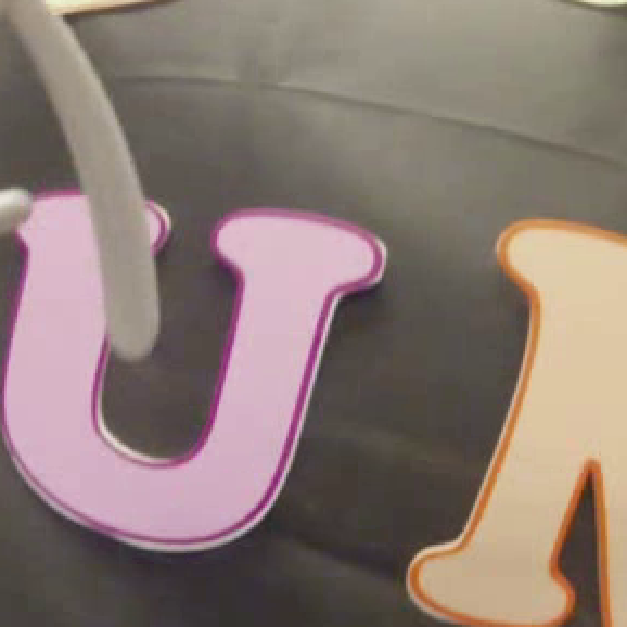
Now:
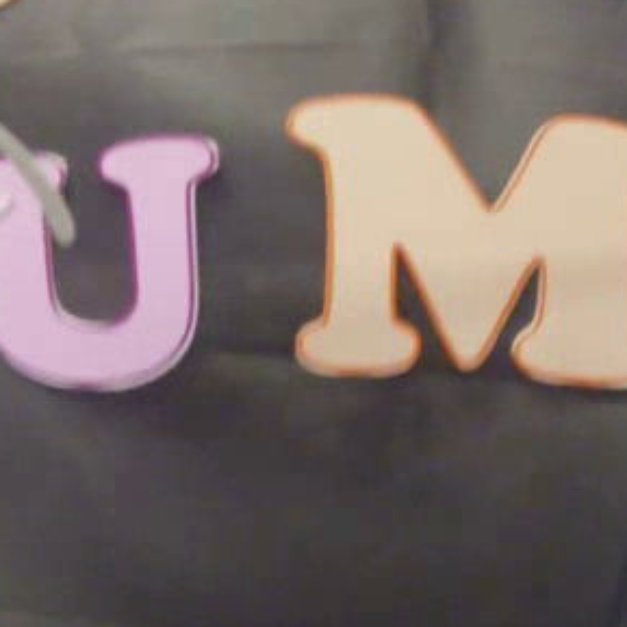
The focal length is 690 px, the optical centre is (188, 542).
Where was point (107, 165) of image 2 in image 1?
[226, 237]
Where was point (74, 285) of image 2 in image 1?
[131, 389]
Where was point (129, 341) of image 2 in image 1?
[182, 487]
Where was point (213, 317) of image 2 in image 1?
[306, 489]
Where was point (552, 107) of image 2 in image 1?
out of view
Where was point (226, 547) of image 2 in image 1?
out of view
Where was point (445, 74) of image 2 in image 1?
out of view
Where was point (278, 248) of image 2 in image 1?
[423, 418]
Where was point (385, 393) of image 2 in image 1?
out of view
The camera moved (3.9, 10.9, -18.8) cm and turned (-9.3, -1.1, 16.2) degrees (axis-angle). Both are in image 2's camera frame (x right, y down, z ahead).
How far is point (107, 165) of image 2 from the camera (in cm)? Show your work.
In image 1: (226, 237)
Lens distortion: too large to triangulate
Estimated depth ~ 58.0 cm
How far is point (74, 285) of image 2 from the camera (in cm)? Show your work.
In image 1: (131, 389)
Lens distortion: too large to triangulate
Estimated depth ~ 64.7 cm
